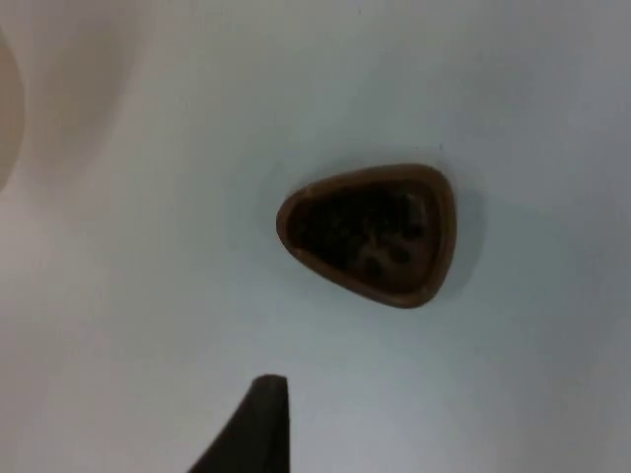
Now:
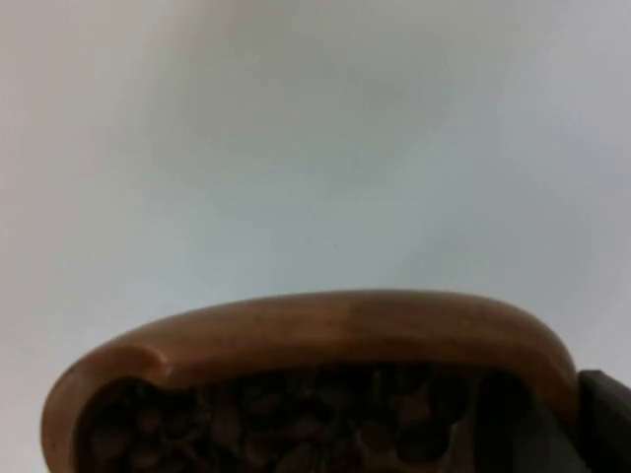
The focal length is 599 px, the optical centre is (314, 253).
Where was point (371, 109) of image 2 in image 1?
[450, 18]
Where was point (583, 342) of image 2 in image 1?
out of view
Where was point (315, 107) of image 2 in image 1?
[400, 28]
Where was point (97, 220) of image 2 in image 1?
[242, 153]
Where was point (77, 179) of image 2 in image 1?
[225, 124]
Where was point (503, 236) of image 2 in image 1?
[607, 105]
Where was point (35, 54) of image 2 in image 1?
[187, 39]
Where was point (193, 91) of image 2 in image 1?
[300, 38]
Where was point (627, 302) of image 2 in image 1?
out of view
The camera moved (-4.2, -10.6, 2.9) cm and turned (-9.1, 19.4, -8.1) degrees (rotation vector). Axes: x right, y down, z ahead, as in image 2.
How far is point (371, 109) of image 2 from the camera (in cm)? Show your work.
In image 1: (450, 18)
Lens distortion: small
Without the rotation = (450, 18) rotated by (9.1, -19.4, 8.1) degrees = (288, -83)
Disparity in y = -83 − 109 = -192 px
Pixels from centre = -83 − 253 = -336 px
Depth = (focal length × move down − pixels from centre × move ahead) / disparity = (599 × (-10.6) − (-336) × 2.9) / (-192) = (-6349.4 − (-974.4)) / (-192) = -5375 / (-192) = 28.0 cm
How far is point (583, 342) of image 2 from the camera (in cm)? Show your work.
In image 1: out of view, so can't triangulate
Estimated depth ≈ 32.6 cm
